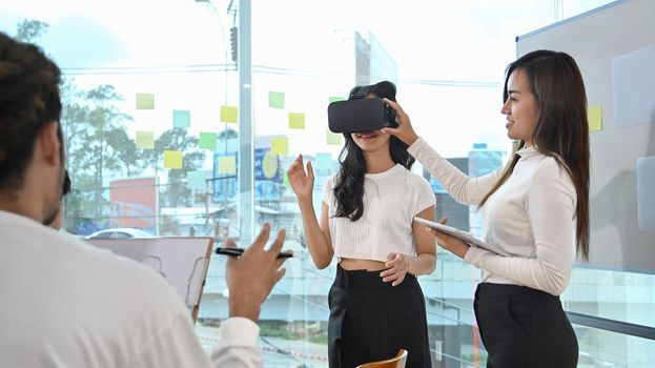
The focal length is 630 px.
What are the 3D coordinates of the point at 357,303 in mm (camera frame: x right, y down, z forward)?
(107, 418, 2219)

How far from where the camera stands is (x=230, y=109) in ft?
11.7

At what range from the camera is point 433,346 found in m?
3.63

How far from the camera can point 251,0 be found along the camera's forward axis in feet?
11.8

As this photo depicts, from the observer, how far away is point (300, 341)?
3648 millimetres

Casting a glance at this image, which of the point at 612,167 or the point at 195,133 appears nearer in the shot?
the point at 612,167

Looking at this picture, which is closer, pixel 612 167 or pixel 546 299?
pixel 546 299

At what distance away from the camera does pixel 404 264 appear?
2.09 metres

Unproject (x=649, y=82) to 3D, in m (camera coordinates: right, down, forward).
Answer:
(1.14, -0.36, 2.25)

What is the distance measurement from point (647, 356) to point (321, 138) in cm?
196

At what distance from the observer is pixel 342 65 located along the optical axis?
3.69 m

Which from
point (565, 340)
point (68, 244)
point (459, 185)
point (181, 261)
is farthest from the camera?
point (459, 185)

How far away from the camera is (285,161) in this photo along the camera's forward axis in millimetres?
3598

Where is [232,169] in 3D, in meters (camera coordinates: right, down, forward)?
(-0.54, -0.08, 3.60)

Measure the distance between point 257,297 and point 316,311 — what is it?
8.58 feet

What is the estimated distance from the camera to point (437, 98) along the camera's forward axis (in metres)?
3.70

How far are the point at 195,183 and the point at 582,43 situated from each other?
213 centimetres

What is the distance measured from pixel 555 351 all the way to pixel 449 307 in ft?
6.56

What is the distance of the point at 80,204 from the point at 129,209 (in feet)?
0.90

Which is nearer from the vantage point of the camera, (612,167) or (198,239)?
(198,239)

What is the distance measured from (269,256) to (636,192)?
1.72 m

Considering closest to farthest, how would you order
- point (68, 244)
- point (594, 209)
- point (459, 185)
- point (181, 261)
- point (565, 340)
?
point (68, 244) < point (181, 261) < point (565, 340) < point (459, 185) < point (594, 209)

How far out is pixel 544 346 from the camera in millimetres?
1683
